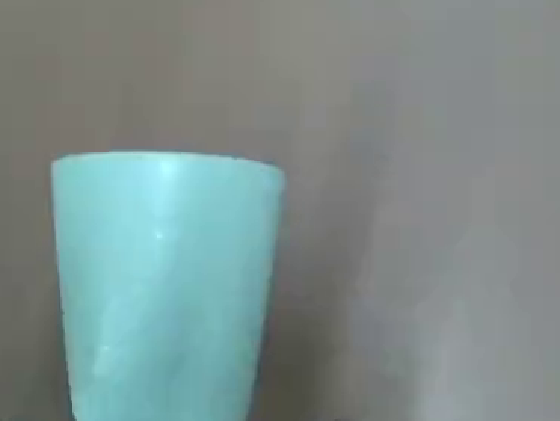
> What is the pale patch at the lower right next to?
A darker, shadowy area.
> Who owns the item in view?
The photo can't show that.
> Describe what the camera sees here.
A pale mint-green cup with a wide rim and a narrower base is on the left, with its bottom cut off by the edge of the photo. Behind it is a plain, blurry grey-brown surface with soft shadows and lighter patches.
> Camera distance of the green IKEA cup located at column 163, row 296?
15.5 cm.
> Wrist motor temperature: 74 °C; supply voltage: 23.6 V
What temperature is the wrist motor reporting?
The wrist motor is reporting 74 °C.
